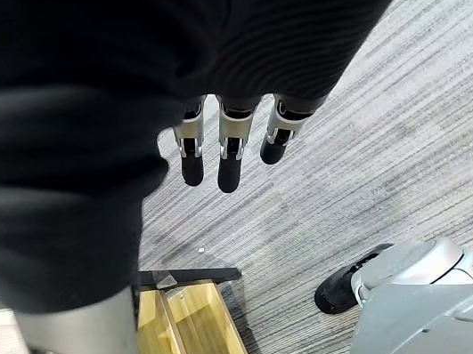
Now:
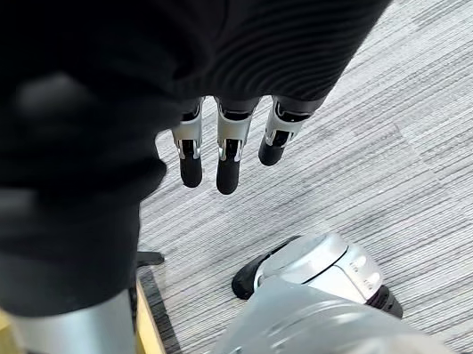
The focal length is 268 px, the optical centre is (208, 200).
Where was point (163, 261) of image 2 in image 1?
[240, 276]
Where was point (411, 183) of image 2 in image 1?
out of view
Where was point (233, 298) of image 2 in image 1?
[318, 312]
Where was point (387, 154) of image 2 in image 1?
out of view
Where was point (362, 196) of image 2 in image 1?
[459, 195]
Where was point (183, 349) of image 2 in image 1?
out of view
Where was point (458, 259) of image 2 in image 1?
out of view
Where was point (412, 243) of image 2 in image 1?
out of view
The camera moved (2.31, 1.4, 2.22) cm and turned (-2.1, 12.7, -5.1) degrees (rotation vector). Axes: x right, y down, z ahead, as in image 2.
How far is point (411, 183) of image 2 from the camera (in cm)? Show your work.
In image 1: out of view, so can't triangulate
Depth ≈ 47.1 cm
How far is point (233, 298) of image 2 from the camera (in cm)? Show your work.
In image 1: (318, 312)
Lens distortion: small
Corrected for the turn = (318, 312) rotated by (2.1, -12.7, 5.1) degrees = (243, 301)
Shift in x = 243 - 233 = 10 px
Pixels from centre = 243 - 208 = 35 px
Depth = (focal length · move right - pixels from centre · move ahead) / shift = (268 · 2.31 - 35 · 2.22) / 10 = (619.08 - 77.7) / 10 = 541.38 / 10 = 54.1 cm
